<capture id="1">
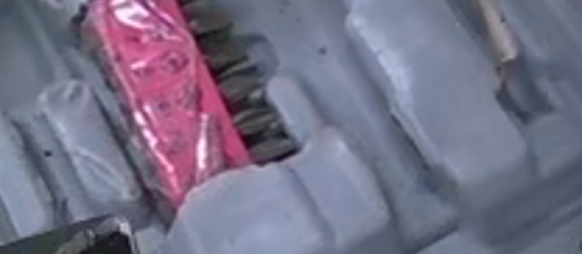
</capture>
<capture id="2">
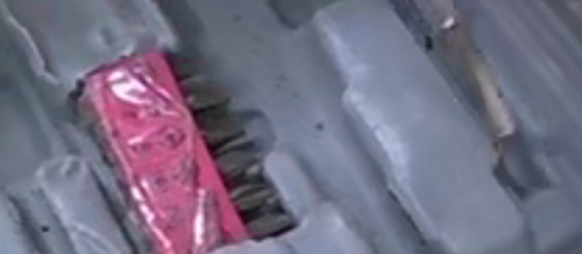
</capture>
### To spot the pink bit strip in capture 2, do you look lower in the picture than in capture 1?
Yes

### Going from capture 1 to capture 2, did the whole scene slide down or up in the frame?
Down

